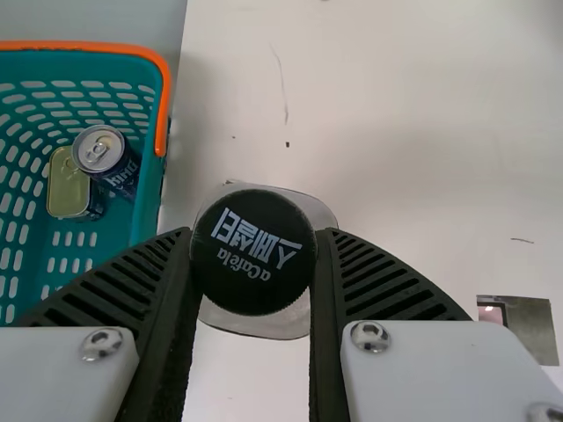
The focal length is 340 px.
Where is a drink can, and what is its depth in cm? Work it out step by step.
Pixel: (124, 174)
Opposite edges: (98, 179), (124, 138)
Size in the image = √((124 - 98)² + (179 - 138)²) = 49 px
Real size ≈ 5.1 cm
Depth = focal length · real size / size in the image = 340 · 5.1 / 49 = 35.4 cm
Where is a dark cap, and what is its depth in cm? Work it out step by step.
Pixel: (253, 255)
Opposite edges: (190, 252), (316, 252)
Size in the image = 316 - 190 = 126 px
Real size ≈ 3.9 cm
Depth = focal length · real size / size in the image = 340 · 3.9 / 126 = 10.5 cm
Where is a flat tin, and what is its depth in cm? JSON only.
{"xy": [67, 188], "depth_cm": 45.0}
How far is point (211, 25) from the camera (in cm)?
41.4
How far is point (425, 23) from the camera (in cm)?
41.9
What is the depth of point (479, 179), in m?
0.362
